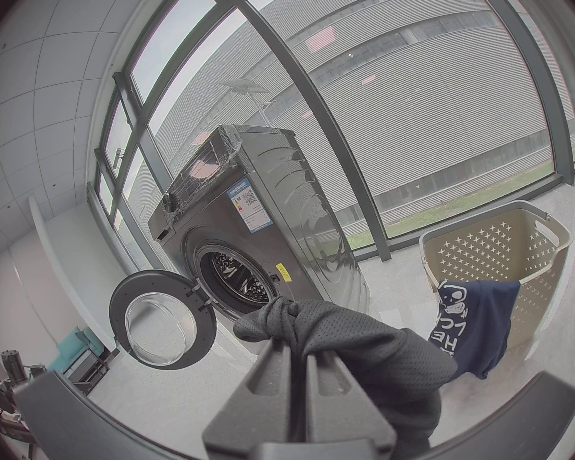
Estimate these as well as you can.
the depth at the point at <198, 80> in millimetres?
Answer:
Approximately 1057 millimetres
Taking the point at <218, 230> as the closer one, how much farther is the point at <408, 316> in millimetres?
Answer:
Approximately 118 millimetres
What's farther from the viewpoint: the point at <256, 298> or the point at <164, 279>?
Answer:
The point at <256, 298>
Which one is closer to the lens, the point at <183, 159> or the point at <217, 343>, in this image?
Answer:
The point at <217, 343>
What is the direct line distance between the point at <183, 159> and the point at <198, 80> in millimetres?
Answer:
Approximately 697 millimetres
